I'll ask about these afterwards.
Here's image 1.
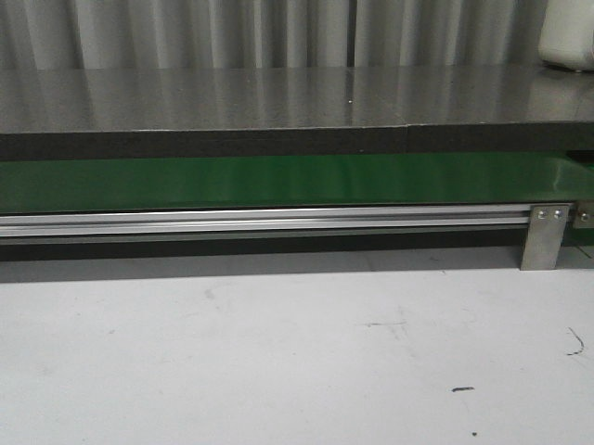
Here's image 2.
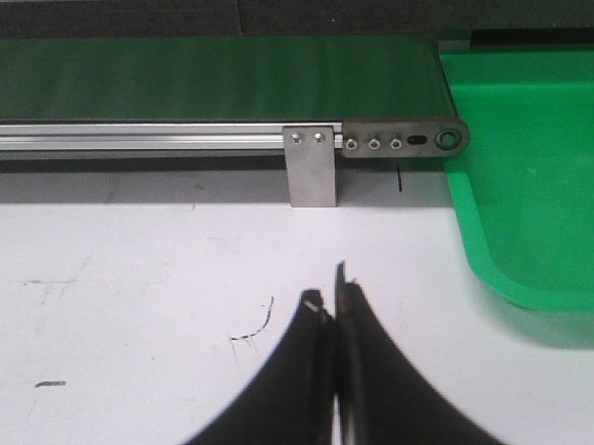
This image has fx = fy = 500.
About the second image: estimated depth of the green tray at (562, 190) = 0.37 metres
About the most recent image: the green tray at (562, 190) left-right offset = 0.17 metres right
